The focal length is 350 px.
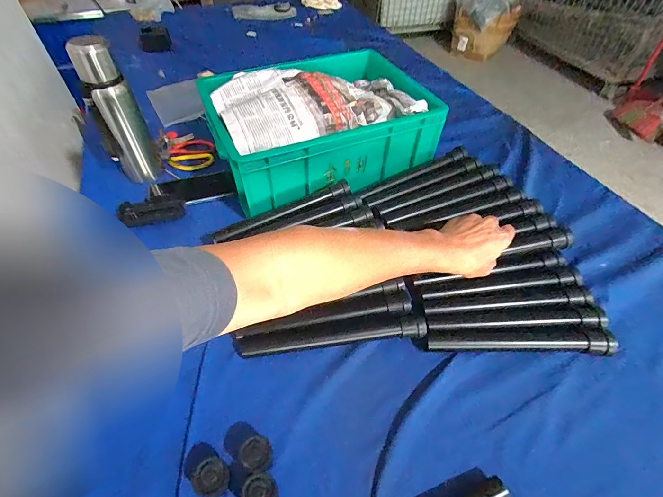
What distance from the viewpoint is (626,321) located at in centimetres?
50.2

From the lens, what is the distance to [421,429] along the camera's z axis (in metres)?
0.41

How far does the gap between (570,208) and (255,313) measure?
2.117 feet

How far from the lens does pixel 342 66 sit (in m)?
0.78

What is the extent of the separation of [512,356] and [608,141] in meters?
2.24

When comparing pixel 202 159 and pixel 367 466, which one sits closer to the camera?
pixel 367 466

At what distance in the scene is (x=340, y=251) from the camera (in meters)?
0.34

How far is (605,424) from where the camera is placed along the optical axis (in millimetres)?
417

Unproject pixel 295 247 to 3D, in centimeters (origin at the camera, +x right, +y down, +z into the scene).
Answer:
(-3.2, -0.1, 30.9)

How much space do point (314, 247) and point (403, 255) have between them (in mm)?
113

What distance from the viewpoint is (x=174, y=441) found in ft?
1.29

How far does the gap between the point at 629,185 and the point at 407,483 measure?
2.27m

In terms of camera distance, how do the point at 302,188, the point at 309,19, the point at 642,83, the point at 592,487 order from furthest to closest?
the point at 642,83 > the point at 309,19 > the point at 302,188 > the point at 592,487

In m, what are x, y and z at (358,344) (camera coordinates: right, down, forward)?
(0.037, 0.131, 0.474)

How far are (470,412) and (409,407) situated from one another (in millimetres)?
75

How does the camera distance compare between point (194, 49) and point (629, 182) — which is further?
point (629, 182)

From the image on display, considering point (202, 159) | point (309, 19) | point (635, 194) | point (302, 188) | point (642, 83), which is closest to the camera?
point (302, 188)

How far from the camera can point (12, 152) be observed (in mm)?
875

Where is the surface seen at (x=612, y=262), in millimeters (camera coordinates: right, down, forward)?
(462, 23, 572)

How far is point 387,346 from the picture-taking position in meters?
0.47

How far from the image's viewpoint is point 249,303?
28.1 cm
